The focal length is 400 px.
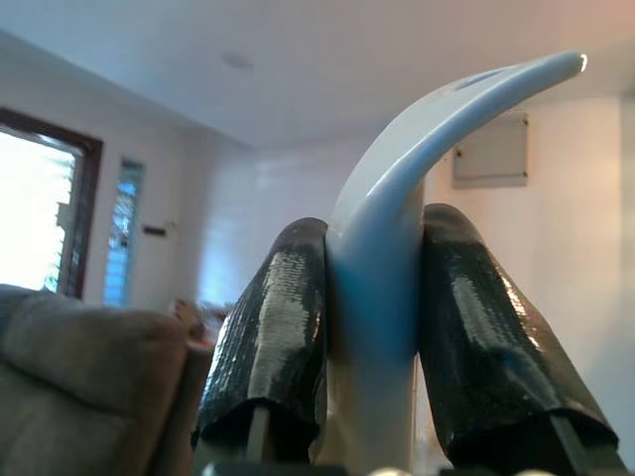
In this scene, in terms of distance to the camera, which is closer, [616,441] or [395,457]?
[616,441]

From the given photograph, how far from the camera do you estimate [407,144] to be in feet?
0.229

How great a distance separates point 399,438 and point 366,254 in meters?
0.046

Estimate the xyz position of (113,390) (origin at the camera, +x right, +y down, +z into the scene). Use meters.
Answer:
(-0.422, 0.326, 0.831)

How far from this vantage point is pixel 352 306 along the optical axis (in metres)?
0.077

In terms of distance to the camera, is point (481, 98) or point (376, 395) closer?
point (481, 98)

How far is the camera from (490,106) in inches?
2.51

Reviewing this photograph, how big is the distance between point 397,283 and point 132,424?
0.931 meters

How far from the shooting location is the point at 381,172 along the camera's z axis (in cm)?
7.2

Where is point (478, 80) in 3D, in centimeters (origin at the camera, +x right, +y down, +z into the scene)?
(2.6, -2.5, 6.7)

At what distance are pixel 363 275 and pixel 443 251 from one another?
15 millimetres

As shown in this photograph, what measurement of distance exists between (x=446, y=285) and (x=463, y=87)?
34 mm

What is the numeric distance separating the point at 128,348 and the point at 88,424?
0.168 meters

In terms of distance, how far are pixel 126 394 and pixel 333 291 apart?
911mm

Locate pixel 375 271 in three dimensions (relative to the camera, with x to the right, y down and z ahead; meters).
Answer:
(0.010, 0.007, 0.074)

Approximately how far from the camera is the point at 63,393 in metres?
0.897

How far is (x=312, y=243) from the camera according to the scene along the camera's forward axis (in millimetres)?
76

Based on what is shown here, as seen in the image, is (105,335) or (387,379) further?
(105,335)

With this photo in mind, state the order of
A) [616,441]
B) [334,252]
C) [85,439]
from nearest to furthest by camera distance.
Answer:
1. [616,441]
2. [334,252]
3. [85,439]

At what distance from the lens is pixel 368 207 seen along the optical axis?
0.071m

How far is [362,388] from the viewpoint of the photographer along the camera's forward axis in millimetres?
83

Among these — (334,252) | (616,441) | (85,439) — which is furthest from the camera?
(85,439)

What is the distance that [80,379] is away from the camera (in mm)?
856
